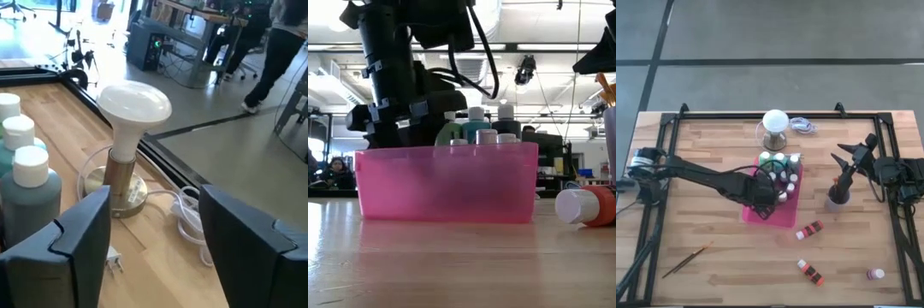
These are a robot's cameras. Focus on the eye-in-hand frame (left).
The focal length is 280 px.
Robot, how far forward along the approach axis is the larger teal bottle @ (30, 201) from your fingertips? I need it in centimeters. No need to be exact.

It's 9 centimeters.

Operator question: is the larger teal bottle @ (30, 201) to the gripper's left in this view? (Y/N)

Y

